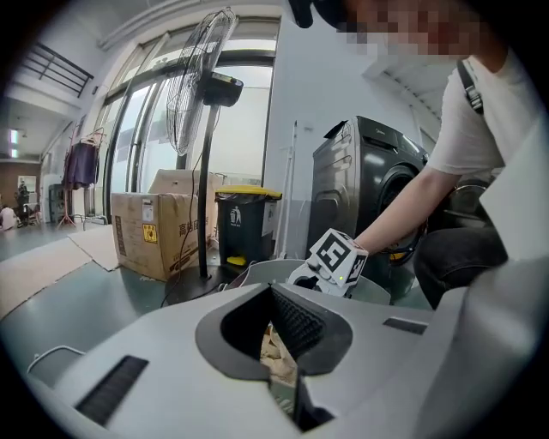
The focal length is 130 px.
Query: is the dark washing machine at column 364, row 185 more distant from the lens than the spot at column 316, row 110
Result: no
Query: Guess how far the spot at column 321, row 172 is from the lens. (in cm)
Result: approx. 72.3 cm
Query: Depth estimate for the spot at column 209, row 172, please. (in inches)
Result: approx. 38.7 in
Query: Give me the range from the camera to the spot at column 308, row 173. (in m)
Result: approx. 1.100 m
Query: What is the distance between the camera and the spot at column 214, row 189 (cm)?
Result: approx. 111.4 cm
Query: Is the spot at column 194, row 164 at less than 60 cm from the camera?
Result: no
